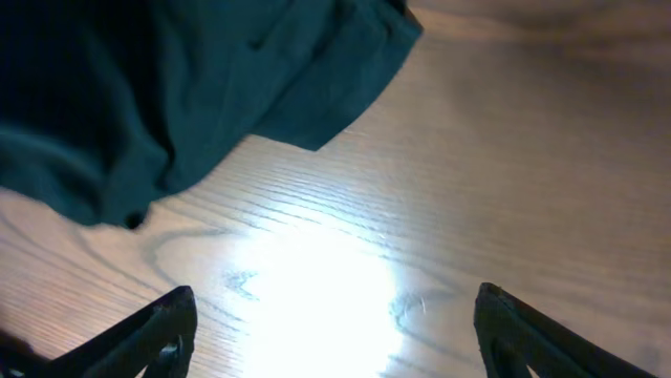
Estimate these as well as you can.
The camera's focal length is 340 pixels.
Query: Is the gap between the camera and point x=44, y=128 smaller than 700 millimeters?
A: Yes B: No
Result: A
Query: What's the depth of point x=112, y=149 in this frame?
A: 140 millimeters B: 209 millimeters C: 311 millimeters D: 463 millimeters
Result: C
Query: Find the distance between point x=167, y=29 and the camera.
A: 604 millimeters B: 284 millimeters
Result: B
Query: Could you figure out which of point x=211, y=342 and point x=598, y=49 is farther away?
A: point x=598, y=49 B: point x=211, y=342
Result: B
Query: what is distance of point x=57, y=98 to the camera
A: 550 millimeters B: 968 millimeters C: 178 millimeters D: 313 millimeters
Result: D
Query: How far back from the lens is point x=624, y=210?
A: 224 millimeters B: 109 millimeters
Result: A
